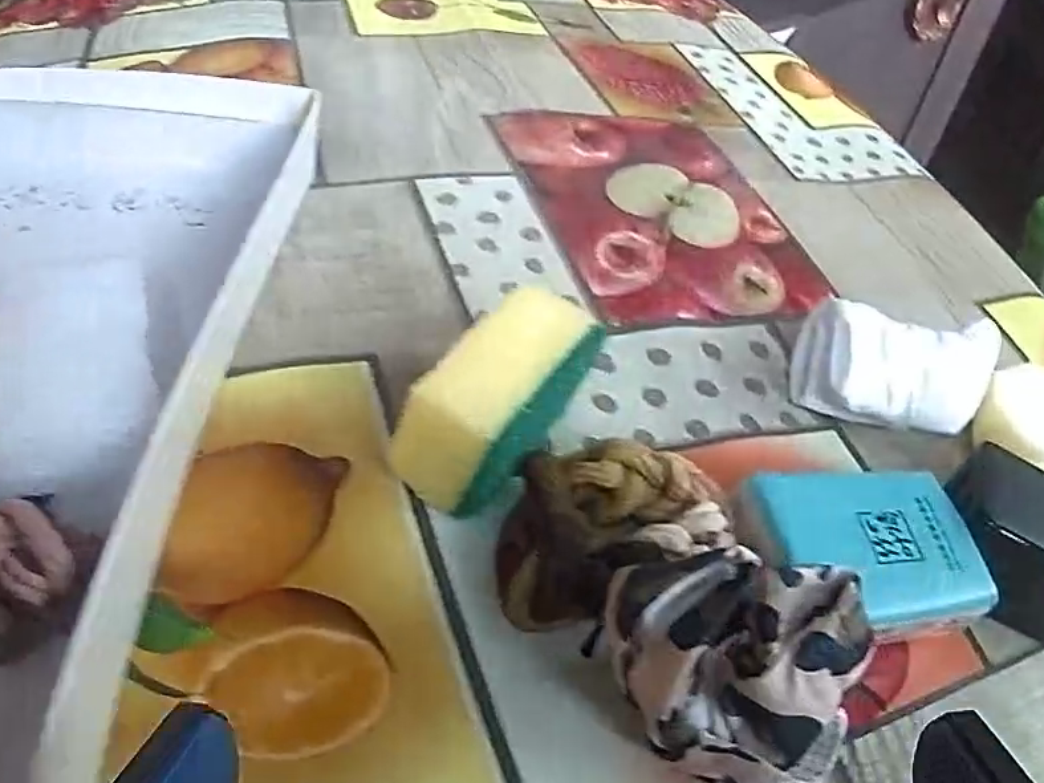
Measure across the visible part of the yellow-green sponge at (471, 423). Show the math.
True size ≈ 6.9 cm
Endpoints: (410, 489), (579, 308)
Size in the image = √((579 − 410)² + (489 − 308)²) = 248 px
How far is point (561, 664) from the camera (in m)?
0.21
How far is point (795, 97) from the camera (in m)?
0.47
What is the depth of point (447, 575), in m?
0.22
